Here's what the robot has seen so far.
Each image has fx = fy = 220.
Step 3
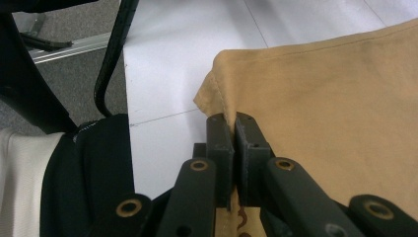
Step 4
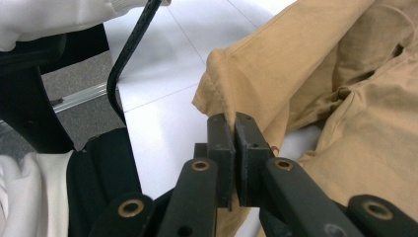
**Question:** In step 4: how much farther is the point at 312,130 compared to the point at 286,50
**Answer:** It's 2.6 in deeper.

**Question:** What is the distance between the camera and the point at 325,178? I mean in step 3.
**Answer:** 3.7 in or so.

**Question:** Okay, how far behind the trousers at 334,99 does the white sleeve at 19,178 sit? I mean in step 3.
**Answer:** The gap is 2.9 in.

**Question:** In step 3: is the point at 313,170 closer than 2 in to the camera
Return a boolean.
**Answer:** False

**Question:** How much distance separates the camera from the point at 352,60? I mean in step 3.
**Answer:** I'd say 5.5 in.

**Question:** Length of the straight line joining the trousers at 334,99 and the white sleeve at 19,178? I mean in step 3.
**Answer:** About 10.5 in, straight-line.

